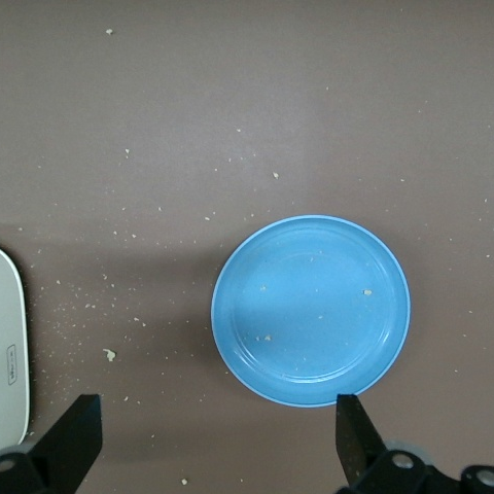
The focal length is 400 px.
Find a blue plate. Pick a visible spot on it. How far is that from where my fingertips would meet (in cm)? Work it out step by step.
Where the fingertips would meet: pixel (220, 402), depth ≈ 16.4 cm
Blue plate: pixel (311, 304), depth ≈ 41.5 cm
Forward = object depth - fingertip depth = 41.5 - 16.4 = 25.1 cm
Right of the fingertips ≈ 7.9 cm
Down from the fingertips ≈ -0.7 cm
Total distance = √(forward² + right² + down²) = √(25.1² + 7.9² + (-0.7)²) = 26.3 cm
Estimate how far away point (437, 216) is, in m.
0.413
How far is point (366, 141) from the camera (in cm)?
40.0
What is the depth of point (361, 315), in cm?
41.7
